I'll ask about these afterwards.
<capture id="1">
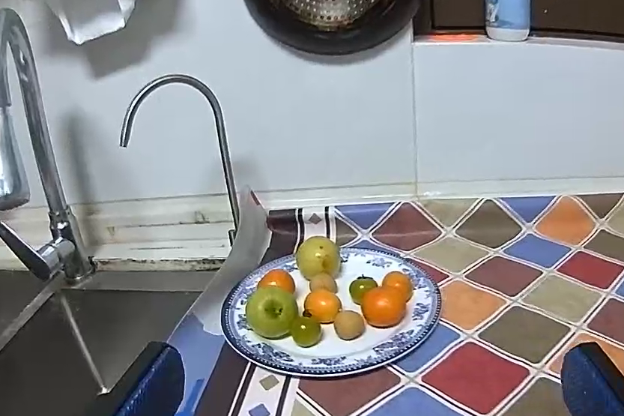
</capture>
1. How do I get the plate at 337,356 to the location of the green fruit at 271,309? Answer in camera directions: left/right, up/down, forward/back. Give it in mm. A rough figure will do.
Left 62 mm / up 37 mm / forward 20 mm.
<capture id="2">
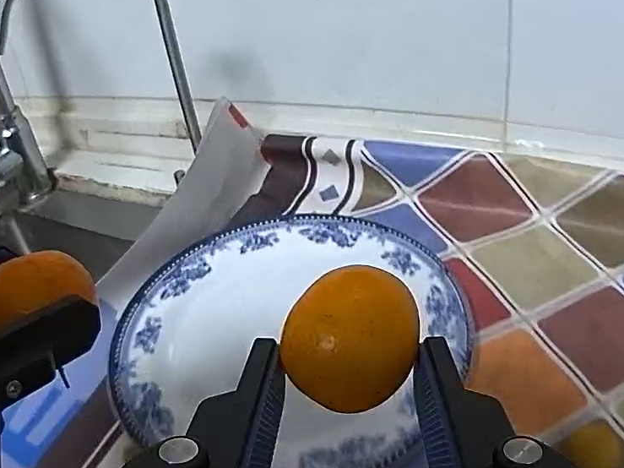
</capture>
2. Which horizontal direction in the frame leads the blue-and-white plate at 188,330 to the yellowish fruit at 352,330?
Right.
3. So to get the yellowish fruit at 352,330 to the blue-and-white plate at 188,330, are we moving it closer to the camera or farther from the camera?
Farther.
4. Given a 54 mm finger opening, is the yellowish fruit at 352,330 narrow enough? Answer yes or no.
Yes.
